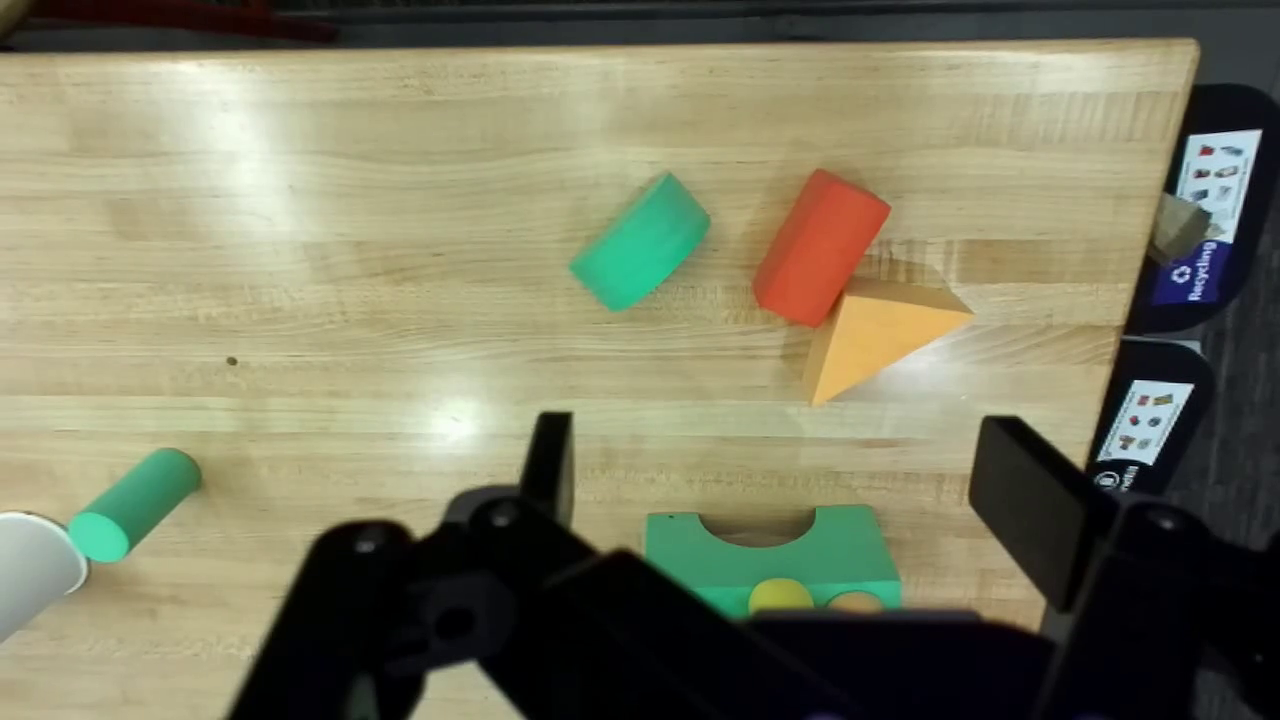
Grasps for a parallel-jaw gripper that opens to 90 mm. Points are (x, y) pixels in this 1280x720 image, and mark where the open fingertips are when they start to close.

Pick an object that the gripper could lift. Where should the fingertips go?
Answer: [[73, 493], [180, 530]]

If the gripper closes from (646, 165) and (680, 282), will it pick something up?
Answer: Yes

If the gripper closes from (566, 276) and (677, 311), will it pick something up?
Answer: No

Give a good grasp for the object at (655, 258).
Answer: [[599, 207], [669, 284]]

